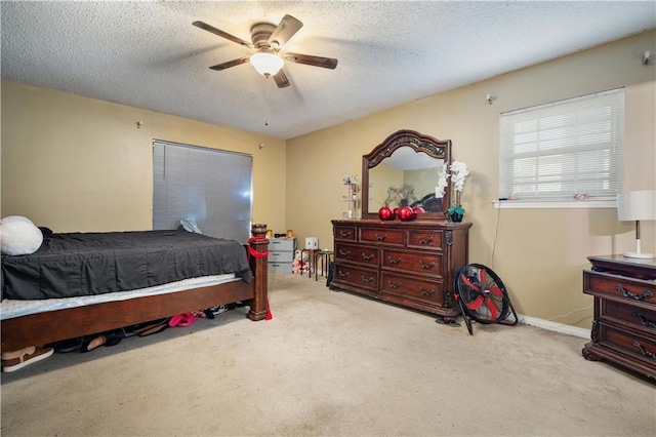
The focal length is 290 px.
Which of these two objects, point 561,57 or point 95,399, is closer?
point 95,399

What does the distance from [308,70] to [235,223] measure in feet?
10.3

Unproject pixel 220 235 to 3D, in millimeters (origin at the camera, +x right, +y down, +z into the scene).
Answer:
(-1891, 299, 5062)

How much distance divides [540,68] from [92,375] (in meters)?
4.57

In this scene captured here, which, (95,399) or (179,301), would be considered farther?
(179,301)

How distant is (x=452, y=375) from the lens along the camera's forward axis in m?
1.95

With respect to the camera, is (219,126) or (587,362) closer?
(587,362)

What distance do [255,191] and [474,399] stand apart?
15.5 ft

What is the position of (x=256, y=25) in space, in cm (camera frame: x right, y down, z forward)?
(-57, -154, 229)

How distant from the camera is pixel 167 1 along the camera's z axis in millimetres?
2057

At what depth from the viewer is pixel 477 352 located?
229 centimetres

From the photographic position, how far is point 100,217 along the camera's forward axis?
4.00 m

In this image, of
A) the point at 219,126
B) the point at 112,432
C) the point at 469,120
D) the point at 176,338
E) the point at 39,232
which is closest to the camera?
the point at 112,432

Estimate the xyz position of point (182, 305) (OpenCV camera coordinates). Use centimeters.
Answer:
(-124, 74, 246)

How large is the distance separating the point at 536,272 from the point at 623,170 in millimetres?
1119

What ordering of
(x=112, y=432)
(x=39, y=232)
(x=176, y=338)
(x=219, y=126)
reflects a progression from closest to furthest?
(x=112, y=432) < (x=39, y=232) < (x=176, y=338) < (x=219, y=126)

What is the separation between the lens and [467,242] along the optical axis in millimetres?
3334

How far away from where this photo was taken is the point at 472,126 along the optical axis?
3314 millimetres

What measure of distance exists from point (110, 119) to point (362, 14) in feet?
12.5

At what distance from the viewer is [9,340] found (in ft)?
5.78

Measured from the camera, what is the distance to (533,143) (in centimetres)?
293

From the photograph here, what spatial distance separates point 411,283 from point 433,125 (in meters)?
2.00

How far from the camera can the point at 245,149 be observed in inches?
212
